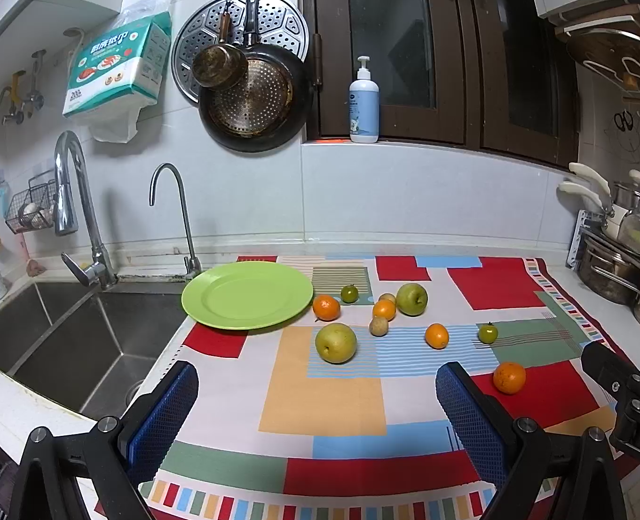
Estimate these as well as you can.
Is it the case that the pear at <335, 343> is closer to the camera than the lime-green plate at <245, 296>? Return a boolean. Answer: True
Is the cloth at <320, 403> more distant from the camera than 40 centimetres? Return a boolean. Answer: False
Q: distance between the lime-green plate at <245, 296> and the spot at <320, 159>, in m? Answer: About 0.299 metres.
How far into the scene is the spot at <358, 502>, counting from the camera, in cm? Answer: About 17.2 centimetres.
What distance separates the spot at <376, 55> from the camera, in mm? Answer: About 515 millimetres.
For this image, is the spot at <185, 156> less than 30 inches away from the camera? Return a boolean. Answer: True
